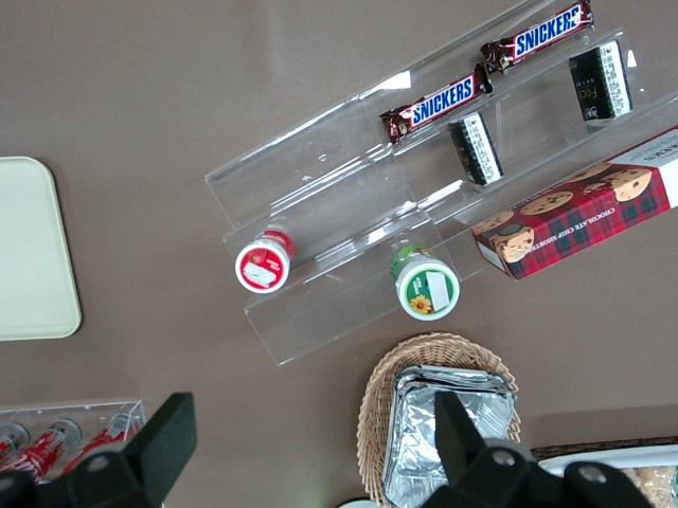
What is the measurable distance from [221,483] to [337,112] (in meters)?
0.602

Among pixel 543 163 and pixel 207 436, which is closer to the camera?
pixel 543 163

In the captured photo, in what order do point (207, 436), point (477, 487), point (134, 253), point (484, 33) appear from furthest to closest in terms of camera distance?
1. point (207, 436)
2. point (134, 253)
3. point (484, 33)
4. point (477, 487)

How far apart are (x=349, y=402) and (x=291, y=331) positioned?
19.7cm

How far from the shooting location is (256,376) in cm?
63.8

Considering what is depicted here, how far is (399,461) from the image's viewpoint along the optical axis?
56.9cm

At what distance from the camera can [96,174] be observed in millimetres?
565

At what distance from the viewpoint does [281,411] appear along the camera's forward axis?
0.652 m

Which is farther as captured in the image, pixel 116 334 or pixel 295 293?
pixel 116 334

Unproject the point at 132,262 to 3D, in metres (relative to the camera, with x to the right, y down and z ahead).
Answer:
(-0.299, 0.017, 0.594)

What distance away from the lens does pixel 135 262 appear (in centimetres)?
59.4

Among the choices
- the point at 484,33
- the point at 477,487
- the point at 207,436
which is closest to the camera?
the point at 477,487

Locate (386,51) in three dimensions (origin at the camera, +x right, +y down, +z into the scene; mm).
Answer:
(52, -255, 539)

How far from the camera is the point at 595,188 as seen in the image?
1.266ft

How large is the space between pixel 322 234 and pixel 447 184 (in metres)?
0.187

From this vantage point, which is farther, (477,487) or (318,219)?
(318,219)

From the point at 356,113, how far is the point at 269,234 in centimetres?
20.9

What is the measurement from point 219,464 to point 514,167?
0.634 metres

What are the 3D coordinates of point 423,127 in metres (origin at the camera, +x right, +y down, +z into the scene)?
(0.093, -0.148, 0.504)

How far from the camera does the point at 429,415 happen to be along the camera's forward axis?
0.556 metres

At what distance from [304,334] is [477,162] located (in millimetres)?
290

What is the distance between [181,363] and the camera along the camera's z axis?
633 mm

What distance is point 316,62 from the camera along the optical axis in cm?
54.1
